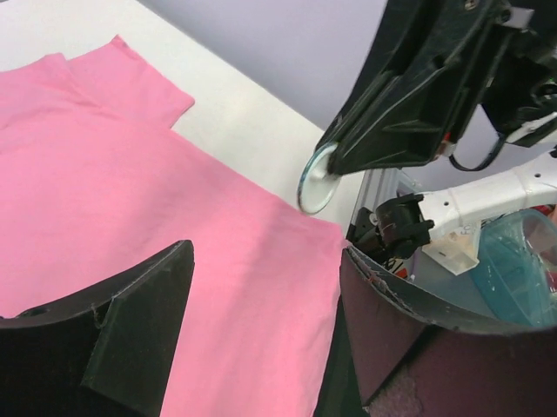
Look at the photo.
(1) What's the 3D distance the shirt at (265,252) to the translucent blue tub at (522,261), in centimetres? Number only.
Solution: 70.3
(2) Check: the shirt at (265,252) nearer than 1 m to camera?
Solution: yes
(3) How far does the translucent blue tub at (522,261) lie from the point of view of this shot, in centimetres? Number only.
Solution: 84.2
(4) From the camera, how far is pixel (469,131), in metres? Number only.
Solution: 0.707
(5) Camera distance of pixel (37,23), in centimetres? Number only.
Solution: 55.6
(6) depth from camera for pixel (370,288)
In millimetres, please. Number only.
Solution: 99
